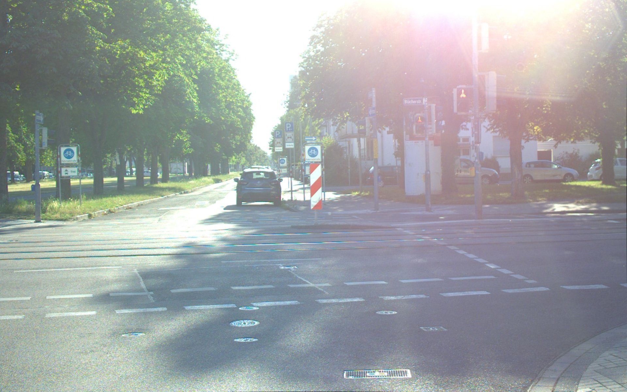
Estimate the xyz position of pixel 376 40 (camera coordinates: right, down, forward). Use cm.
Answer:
(256, -593, 4407)

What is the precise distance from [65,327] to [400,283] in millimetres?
4558

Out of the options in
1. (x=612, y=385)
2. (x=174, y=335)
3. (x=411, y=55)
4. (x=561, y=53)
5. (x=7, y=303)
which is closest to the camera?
(x=612, y=385)

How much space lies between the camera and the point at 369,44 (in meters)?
46.7

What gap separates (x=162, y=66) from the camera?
53.6 meters

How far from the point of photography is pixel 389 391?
7.66 metres

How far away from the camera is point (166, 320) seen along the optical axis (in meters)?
10.9

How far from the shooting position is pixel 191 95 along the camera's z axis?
6876cm

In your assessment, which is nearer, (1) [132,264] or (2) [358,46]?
(1) [132,264]

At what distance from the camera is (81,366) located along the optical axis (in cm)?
880

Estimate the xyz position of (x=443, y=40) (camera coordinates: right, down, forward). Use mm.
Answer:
(3919, -4448, 33209)

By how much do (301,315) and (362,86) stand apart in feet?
115

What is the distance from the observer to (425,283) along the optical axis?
13508mm

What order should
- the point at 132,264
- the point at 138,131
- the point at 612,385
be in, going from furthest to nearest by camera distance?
1. the point at 138,131
2. the point at 132,264
3. the point at 612,385

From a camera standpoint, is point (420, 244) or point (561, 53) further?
point (561, 53)

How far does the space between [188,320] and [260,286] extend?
8.56ft

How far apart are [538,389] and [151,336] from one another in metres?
3.81

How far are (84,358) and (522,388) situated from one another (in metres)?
3.54

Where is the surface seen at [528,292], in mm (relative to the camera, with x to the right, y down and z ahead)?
(2416, 1114, 12443)

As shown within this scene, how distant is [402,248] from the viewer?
1800 centimetres

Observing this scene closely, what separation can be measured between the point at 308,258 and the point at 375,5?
103ft

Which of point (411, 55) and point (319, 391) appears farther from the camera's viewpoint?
point (411, 55)

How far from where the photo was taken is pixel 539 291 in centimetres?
1248
